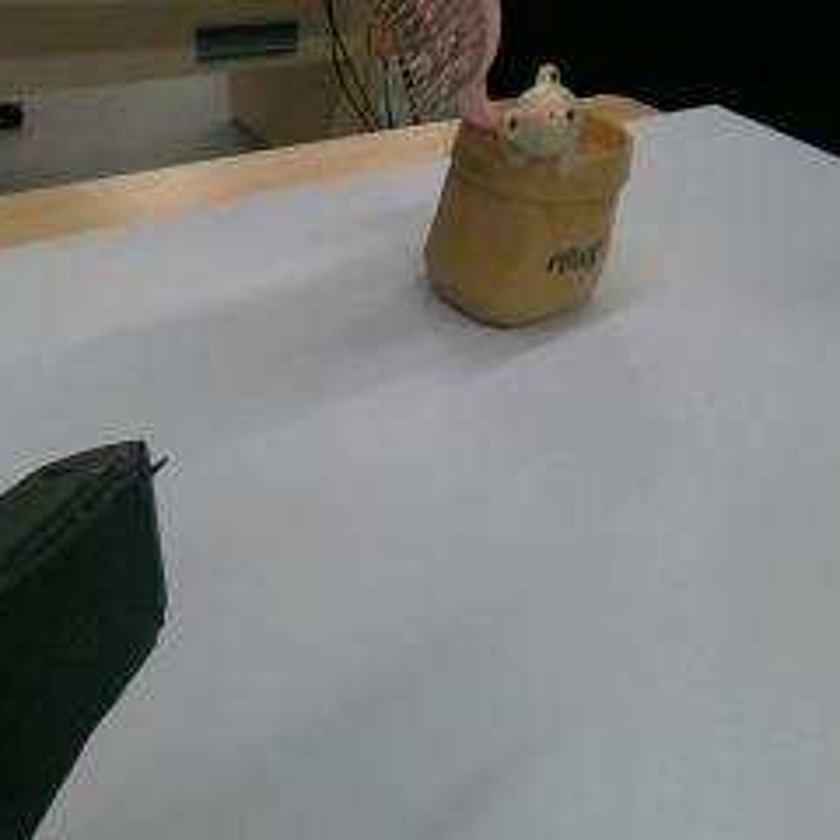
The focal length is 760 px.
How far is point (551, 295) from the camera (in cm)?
33.3
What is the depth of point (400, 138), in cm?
55.4
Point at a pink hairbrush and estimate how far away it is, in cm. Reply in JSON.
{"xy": [435, 36], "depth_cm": 27.5}
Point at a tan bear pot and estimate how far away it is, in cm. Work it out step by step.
Pixel: (516, 250)
Endpoints: (441, 190), (610, 237)
Span in the image = sqrt((610 - 441)**2 + (237 - 190)**2) = 175 px
Real span ~ 7.6 cm
Depth = focal length * real span / span in the image = 760 * 7.6 / 175 = 33.0 cm
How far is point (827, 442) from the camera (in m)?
0.308
